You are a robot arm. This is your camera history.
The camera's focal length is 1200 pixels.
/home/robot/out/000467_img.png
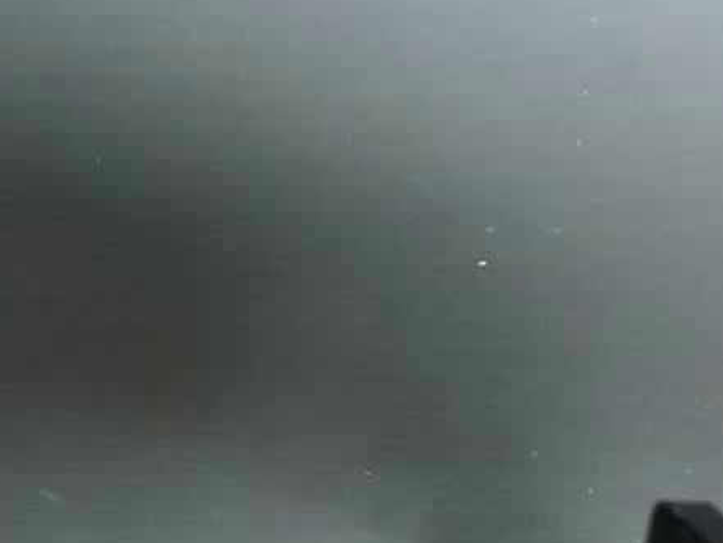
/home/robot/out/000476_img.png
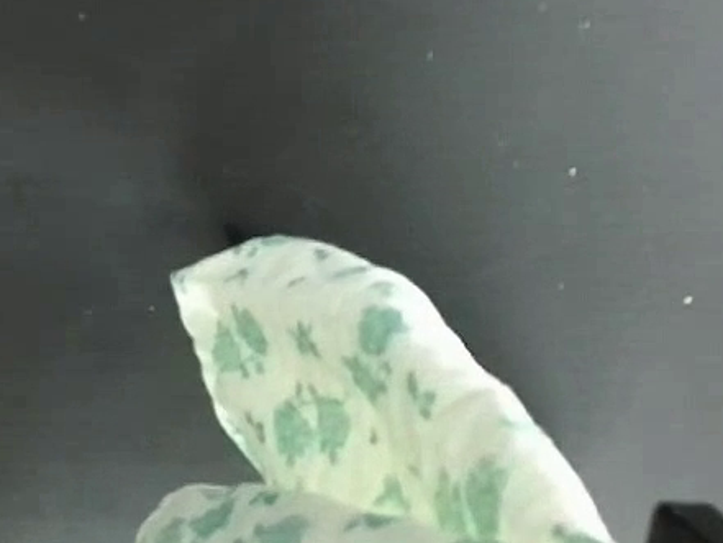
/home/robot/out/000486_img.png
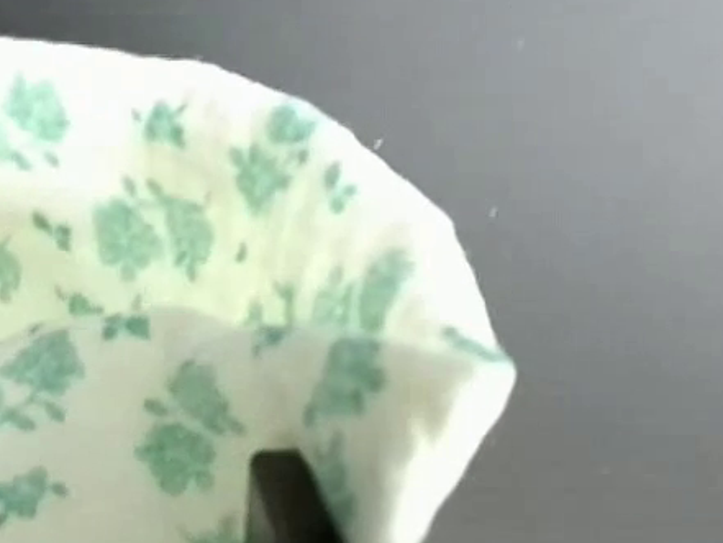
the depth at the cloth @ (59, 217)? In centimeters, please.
22.5 cm.
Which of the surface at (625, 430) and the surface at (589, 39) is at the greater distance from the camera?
The surface at (625, 430).
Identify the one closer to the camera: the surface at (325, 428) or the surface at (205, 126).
The surface at (325, 428).
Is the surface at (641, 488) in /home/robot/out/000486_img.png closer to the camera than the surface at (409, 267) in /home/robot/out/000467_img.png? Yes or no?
Yes.
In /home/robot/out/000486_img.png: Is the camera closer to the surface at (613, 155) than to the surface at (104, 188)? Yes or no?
No.
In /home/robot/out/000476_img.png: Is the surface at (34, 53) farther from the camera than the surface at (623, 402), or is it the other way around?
The surface at (623, 402).
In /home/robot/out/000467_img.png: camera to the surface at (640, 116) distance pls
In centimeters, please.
46.4 cm.
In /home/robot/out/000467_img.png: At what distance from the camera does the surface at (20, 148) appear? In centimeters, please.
43.3 cm.
